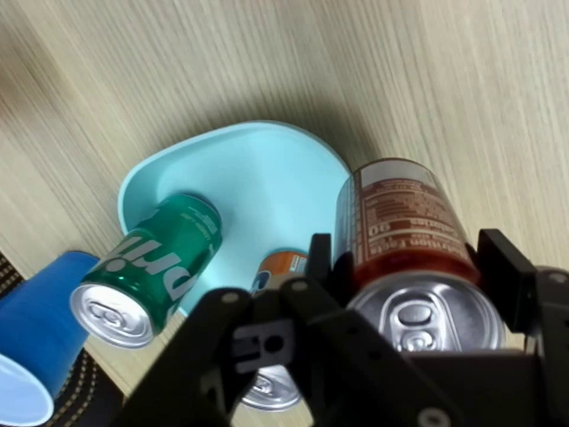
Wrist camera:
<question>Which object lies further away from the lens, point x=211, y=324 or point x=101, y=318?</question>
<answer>Point x=101, y=318.</answer>
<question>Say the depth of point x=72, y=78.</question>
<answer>0.319 metres.</answer>
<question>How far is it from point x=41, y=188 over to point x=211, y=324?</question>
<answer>0.330 metres.</answer>
